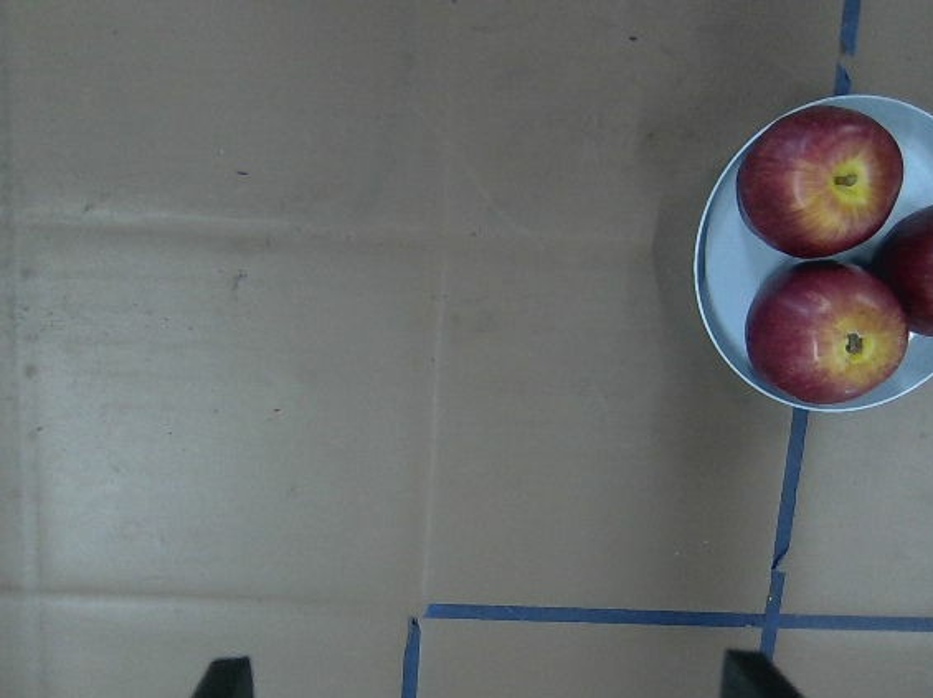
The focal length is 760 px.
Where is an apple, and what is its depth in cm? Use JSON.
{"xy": [821, 177], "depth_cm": 38.8}
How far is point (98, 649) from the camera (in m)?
0.489
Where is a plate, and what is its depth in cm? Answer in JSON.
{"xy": [737, 263], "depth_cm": 45.8}
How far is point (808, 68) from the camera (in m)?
0.446
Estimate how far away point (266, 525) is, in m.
0.479
